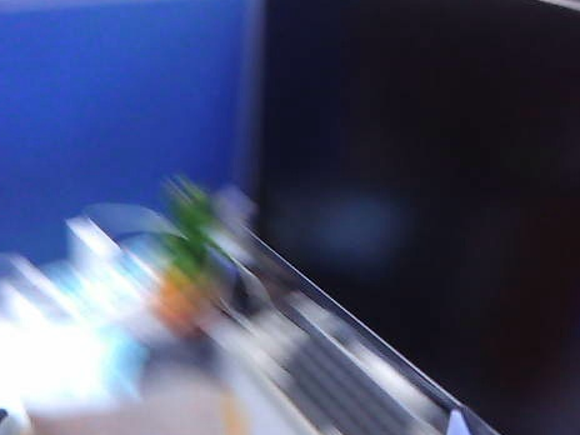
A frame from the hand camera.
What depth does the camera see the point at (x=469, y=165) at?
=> Approx. 0.441 meters.
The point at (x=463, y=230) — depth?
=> Approx. 0.466 meters.
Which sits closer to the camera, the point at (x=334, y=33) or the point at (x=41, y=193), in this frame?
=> The point at (x=334, y=33).
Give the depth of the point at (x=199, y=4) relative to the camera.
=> Approx. 0.795 meters.
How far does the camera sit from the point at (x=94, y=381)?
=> Approx. 0.656 meters.
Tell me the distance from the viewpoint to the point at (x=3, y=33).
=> Approx. 0.645 meters.
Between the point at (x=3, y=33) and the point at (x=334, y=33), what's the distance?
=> Approx. 0.397 meters.
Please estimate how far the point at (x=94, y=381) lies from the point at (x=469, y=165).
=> Approx. 0.478 meters.
